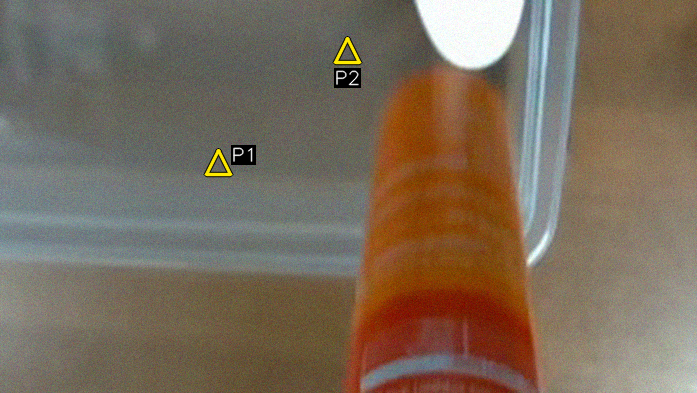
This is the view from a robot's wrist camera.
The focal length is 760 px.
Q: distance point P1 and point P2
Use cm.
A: 7.3
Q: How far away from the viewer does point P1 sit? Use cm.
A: 33.1
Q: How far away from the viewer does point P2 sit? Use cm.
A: 31.2
